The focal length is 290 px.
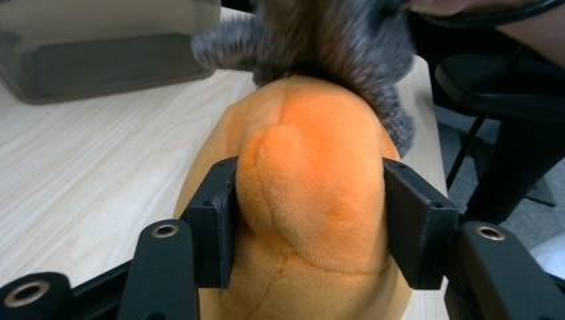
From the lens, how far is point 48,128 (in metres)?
0.250

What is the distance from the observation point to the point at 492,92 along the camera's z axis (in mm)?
288

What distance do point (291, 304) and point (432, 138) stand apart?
29.2 cm

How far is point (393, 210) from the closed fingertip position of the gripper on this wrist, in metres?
0.042

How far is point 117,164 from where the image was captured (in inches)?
9.18

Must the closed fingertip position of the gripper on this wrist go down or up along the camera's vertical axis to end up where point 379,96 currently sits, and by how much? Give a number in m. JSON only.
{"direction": "up", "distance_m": 0.035}

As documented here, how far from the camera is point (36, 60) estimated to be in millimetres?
243

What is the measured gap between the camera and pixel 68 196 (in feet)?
0.683

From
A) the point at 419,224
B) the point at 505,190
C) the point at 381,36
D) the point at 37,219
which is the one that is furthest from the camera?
the point at 505,190

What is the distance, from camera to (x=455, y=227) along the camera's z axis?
0.204 ft

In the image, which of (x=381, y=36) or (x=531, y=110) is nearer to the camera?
(x=381, y=36)

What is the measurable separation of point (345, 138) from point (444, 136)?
1.523m

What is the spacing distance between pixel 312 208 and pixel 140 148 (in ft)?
0.726

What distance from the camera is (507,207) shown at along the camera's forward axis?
1.420 feet

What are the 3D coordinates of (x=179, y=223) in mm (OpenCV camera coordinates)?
(-24, 15, 68)

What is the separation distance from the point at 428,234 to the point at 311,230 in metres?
0.026

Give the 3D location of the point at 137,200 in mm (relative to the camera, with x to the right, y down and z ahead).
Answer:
(-107, 30, 214)

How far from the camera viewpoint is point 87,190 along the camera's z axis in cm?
21.4

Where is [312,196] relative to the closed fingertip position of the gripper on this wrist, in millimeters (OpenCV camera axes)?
(-2, 1, -43)

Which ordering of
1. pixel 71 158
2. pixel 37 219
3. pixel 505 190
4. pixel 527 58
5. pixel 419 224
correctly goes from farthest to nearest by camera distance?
pixel 505 190
pixel 527 58
pixel 71 158
pixel 37 219
pixel 419 224

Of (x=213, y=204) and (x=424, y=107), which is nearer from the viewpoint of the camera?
(x=213, y=204)

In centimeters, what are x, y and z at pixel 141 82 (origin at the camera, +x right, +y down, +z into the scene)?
(-14.5, -8.1, 29.7)

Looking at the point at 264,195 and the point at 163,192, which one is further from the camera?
the point at 163,192

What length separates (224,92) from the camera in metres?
0.317

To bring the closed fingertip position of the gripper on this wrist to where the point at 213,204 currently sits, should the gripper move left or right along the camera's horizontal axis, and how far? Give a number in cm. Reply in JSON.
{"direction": "left", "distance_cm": 2.6}

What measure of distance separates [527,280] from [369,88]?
0.088m
